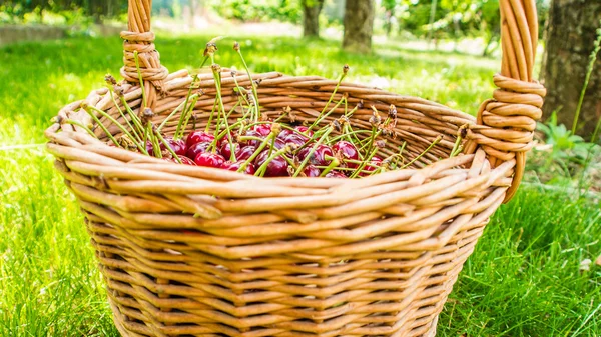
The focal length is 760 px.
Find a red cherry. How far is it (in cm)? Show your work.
Pixel: (317, 155)
Opposite edges: (298, 154), (333, 155)
Size in pixels = √((333 - 298)² + (155 - 154)²) = 35 px
Real size ≈ 2.3 cm
Depth = focal length × real size / size in pixels = 760 × 2.3 / 35 = 49.9 cm
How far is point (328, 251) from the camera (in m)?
0.391
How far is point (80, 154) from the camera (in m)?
0.405
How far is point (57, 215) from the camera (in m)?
0.644
